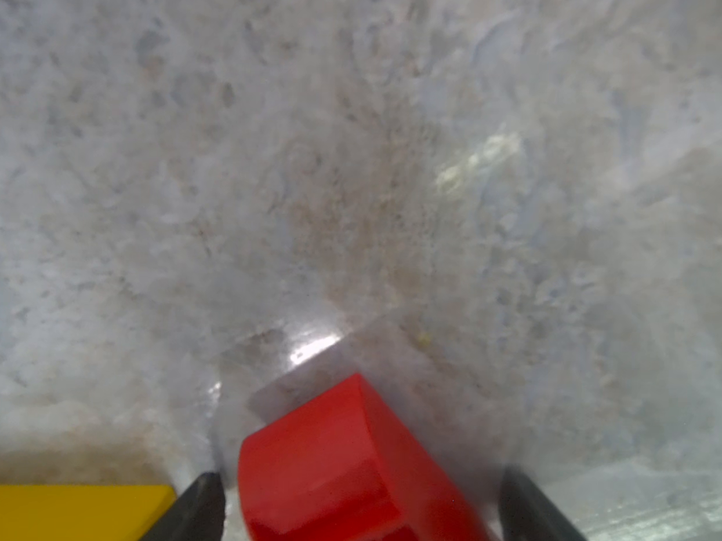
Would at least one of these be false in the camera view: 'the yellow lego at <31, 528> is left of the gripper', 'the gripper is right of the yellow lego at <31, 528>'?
no
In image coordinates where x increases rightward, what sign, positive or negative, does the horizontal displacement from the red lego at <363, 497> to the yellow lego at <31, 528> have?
negative
